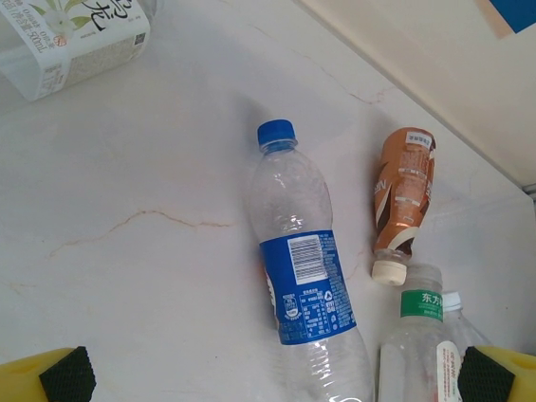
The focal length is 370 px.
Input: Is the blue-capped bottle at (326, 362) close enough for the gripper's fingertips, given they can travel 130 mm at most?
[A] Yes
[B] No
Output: B
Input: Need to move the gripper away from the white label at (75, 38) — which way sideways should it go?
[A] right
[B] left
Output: A
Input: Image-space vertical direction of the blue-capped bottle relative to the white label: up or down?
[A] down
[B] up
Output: A
